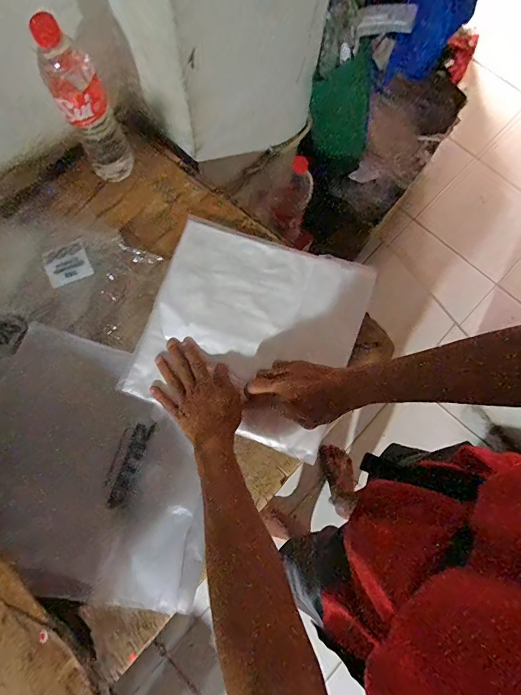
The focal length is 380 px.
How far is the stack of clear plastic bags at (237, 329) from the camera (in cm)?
56.0
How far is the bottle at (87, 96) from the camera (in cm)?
51.8
